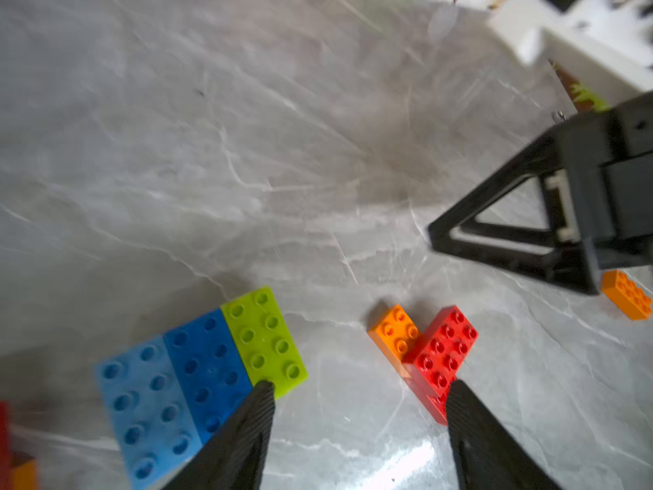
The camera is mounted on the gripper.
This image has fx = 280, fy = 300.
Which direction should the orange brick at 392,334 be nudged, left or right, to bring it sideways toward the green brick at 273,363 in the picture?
Left.
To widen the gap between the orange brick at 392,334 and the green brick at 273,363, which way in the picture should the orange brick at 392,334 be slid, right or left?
Right.
